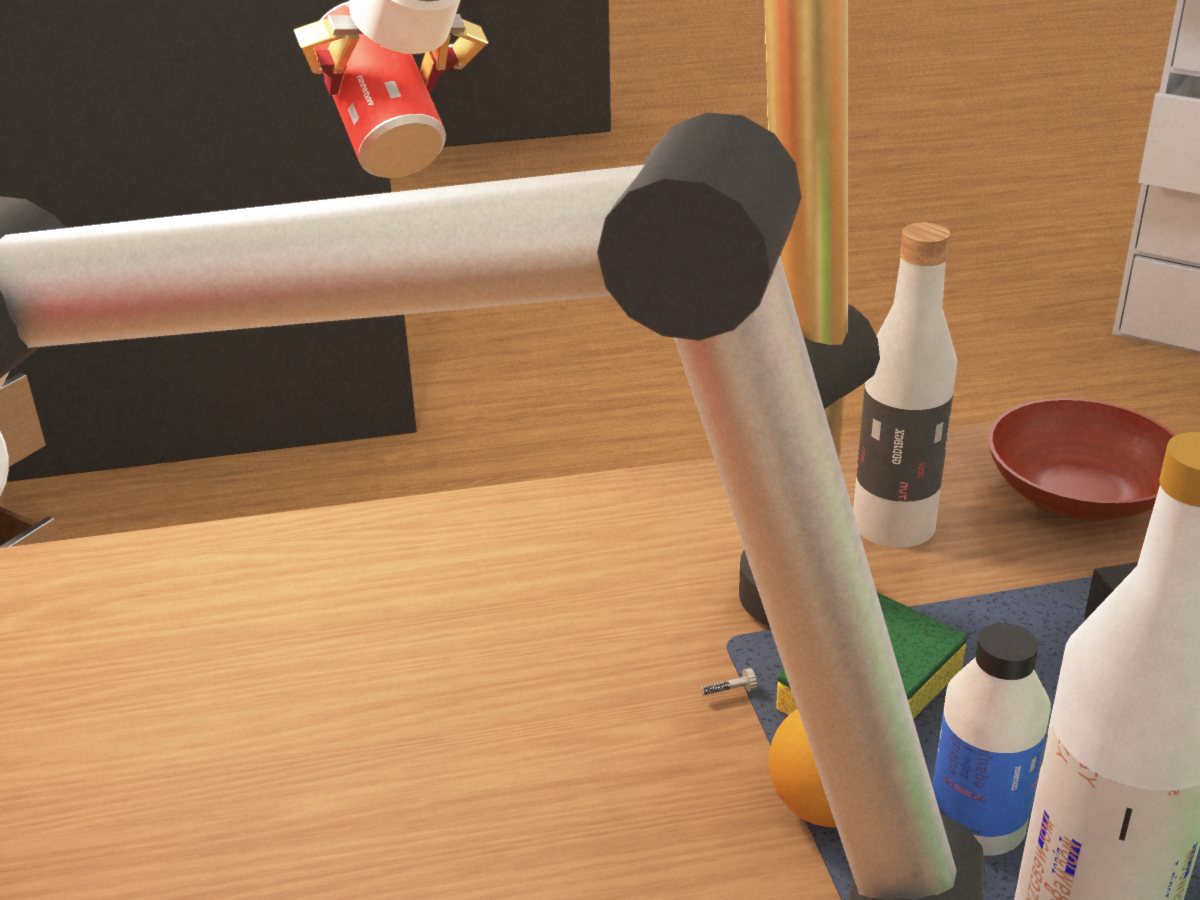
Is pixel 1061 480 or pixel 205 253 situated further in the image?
pixel 1061 480

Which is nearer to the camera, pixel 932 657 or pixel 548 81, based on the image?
pixel 932 657

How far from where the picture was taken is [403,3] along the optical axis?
958 millimetres

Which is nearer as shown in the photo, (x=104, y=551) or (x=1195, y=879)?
(x=1195, y=879)

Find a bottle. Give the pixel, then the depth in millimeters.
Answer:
(908, 401), 963 millimeters

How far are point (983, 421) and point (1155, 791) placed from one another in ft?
5.96

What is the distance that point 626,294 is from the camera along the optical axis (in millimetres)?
464

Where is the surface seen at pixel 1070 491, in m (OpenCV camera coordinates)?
(0.352, 0.031, 1.075)

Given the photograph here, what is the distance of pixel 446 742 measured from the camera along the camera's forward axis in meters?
0.87

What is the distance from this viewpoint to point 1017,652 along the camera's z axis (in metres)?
0.73

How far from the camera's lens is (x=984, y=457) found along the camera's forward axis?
1124 mm

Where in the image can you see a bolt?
[733, 683]

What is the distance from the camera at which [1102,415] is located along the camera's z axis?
111.4cm

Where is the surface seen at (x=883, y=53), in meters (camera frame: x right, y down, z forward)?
(0.794, -1.110, 4.028)

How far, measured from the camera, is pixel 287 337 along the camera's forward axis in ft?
7.39

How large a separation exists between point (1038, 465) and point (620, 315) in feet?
5.50

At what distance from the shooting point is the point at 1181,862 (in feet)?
2.16

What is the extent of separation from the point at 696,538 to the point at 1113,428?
0.34 meters

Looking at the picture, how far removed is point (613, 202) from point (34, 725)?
2.005 ft
